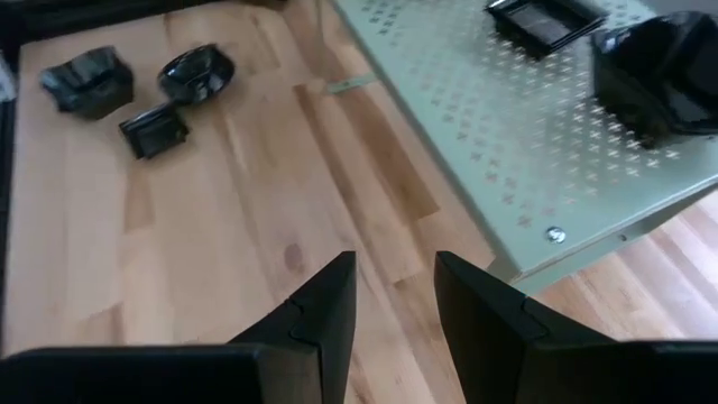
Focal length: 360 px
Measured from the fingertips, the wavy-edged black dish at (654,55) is 25 cm away.
